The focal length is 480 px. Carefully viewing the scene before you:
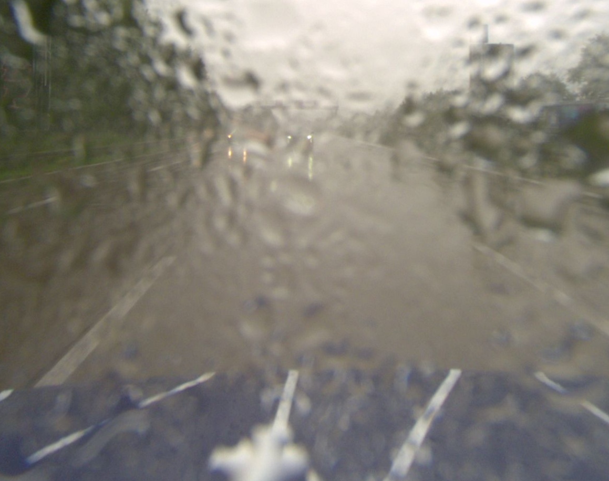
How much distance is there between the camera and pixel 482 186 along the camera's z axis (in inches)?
506

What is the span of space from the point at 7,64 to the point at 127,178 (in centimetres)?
1035

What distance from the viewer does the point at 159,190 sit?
13109 millimetres

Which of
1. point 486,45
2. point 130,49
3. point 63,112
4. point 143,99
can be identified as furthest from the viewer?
point 130,49

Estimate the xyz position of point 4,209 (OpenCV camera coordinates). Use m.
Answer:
(-6.66, -0.72, 10.57)

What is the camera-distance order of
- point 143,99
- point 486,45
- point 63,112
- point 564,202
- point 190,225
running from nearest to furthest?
point 190,225, point 564,202, point 486,45, point 63,112, point 143,99

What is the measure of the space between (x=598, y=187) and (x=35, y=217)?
1235cm

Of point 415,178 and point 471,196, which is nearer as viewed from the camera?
point 471,196

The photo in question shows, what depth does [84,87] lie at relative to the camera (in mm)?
30030

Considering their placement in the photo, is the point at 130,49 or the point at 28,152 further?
the point at 130,49

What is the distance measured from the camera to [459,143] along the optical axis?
22.4 meters

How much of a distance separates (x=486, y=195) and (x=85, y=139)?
27674mm

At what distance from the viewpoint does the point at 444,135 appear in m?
24.0

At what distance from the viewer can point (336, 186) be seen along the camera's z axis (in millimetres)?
13611

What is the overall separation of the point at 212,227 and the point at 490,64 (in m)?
17.5

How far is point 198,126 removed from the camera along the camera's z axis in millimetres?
67901

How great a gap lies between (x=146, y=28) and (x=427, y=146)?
47.2 meters

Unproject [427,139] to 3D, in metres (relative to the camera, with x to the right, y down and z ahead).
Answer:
(7.04, -5.86, 27.02)

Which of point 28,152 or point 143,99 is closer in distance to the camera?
point 28,152

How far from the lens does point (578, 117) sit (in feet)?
111

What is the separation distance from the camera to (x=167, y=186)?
45.5ft

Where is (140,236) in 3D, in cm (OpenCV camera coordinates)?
(-261, -11, 769)

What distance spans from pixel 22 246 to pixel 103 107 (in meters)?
32.0
